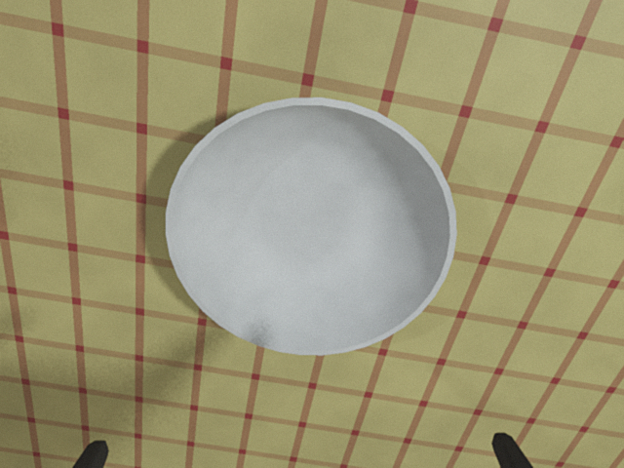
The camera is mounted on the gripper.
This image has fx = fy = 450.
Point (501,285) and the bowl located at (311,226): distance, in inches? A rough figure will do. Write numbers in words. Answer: Five inches.
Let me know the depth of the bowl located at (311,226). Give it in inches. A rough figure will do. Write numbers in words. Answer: Ten inches.
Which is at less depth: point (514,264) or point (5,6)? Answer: Point (5,6).
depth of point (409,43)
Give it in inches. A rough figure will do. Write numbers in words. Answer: Eight inches.
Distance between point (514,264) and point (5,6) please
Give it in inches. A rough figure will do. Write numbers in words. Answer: Eleven inches.
